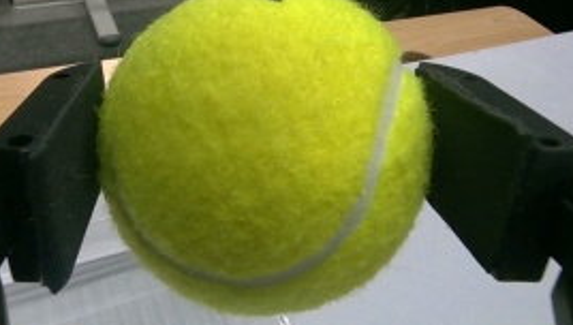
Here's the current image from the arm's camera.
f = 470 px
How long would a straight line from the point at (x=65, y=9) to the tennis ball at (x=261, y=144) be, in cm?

183.7

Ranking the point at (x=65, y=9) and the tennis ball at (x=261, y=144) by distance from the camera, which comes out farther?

point at (x=65, y=9)

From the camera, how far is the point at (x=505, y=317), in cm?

31.0

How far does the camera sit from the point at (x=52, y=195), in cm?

7.3

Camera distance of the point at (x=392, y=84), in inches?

2.8

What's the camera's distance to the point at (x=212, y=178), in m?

0.061

